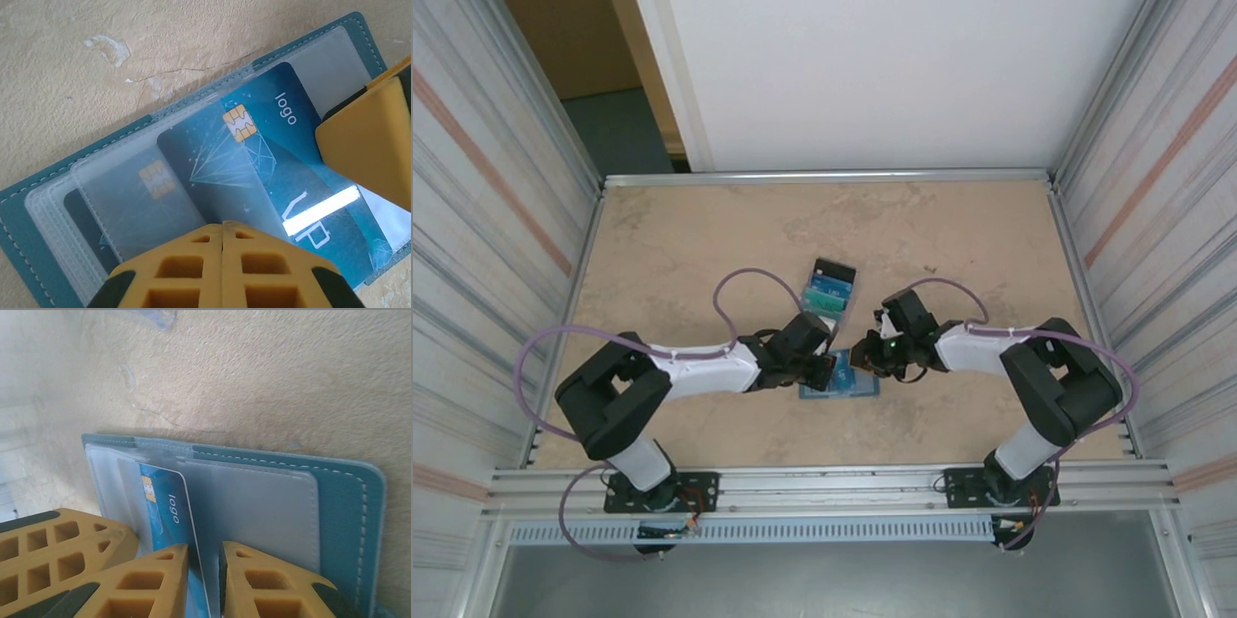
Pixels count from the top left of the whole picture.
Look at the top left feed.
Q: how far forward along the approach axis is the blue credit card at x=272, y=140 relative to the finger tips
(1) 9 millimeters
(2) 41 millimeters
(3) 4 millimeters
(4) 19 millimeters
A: (4) 19 millimeters
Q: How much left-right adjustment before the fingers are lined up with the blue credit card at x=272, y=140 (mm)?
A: 18 millimeters right
